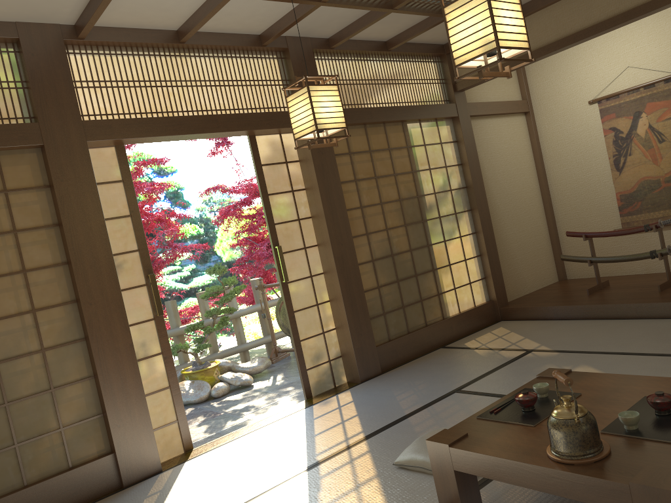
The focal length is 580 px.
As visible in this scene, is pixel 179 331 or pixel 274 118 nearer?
pixel 274 118

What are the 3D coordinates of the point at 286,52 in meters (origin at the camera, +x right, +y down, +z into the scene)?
(-0.42, -1.67, 4.89)

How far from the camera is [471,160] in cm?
620

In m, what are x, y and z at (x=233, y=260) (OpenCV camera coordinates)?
(-1.96, 0.17, 11.17)

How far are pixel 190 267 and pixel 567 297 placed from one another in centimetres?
700

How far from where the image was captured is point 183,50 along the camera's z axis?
4.36 m

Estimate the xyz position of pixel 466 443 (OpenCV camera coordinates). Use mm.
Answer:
(540, 795, 2401)

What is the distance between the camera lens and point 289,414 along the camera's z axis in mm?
4523

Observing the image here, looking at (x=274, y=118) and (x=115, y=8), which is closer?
(x=115, y=8)

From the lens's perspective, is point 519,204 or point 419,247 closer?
point 419,247

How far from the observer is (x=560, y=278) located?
7096 mm

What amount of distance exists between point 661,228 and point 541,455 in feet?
13.7

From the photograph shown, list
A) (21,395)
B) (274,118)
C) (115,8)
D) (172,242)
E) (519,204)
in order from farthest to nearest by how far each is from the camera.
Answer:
1. (172,242)
2. (519,204)
3. (274,118)
4. (115,8)
5. (21,395)

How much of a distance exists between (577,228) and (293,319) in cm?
391

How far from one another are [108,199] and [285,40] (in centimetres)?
200

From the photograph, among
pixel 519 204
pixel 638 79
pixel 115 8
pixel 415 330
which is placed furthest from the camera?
pixel 519 204

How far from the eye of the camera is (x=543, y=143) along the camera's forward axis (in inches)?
276

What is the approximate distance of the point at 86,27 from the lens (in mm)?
3674

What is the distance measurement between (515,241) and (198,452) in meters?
4.26

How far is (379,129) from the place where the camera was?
554 cm

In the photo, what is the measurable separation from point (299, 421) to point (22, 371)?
1865 millimetres

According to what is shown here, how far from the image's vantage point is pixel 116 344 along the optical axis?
148 inches

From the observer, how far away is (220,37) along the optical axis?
4471mm
